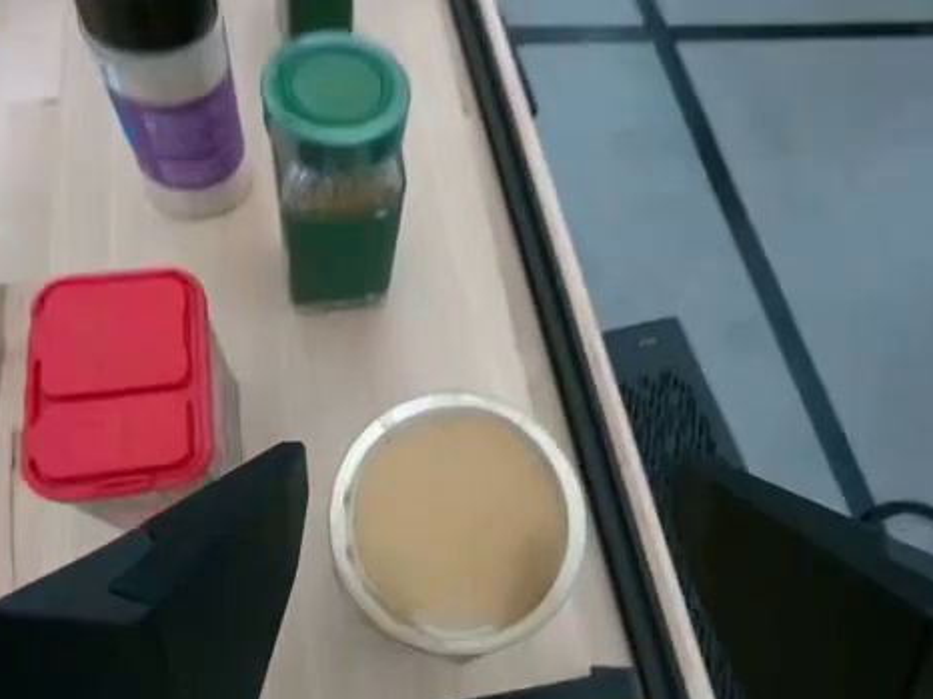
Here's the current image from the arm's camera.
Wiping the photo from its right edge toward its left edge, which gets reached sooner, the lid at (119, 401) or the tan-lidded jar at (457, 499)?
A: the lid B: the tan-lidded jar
B
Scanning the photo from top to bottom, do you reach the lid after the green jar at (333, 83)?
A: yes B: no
A
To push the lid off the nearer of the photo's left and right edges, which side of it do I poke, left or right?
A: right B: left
A
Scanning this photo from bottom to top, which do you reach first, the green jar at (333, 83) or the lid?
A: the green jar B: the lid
B
